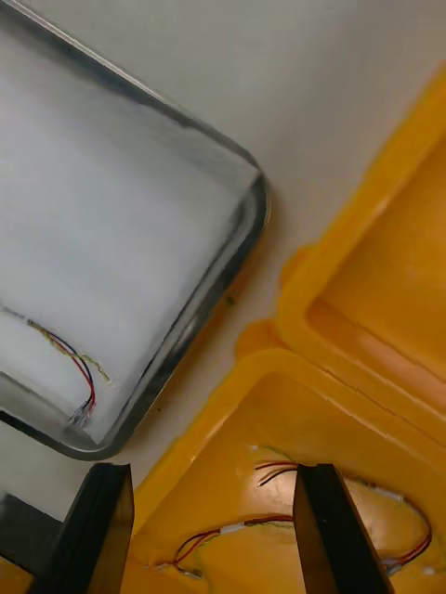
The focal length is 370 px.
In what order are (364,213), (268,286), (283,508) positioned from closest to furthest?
1. (364,213)
2. (268,286)
3. (283,508)

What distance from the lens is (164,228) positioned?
24.4cm

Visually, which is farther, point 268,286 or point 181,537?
point 181,537

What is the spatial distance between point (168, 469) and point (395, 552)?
0.755 feet

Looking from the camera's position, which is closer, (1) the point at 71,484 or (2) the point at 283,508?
(2) the point at 283,508

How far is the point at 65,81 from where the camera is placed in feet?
0.731

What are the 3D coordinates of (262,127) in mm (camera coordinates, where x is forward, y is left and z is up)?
(224, -29, 104)

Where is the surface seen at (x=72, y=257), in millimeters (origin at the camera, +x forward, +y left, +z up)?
(258, 101, 28)

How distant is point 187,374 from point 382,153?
196 mm

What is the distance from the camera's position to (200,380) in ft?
0.925

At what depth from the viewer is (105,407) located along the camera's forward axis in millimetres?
286

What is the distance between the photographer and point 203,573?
34.2 centimetres

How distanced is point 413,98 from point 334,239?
111mm

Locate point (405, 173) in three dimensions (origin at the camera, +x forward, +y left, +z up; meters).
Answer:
(0.164, -0.086, 0.056)

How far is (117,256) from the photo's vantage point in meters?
0.253

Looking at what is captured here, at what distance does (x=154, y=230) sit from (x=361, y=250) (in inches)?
5.39

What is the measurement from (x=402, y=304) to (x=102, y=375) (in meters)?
0.224

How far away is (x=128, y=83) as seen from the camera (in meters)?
0.200

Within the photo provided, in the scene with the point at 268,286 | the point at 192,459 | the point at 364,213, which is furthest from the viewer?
the point at 268,286

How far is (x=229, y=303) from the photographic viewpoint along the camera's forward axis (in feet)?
0.855

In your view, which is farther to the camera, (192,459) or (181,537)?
(181,537)

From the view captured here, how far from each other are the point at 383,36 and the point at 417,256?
0.130 metres

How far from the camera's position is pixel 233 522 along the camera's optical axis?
0.319 meters
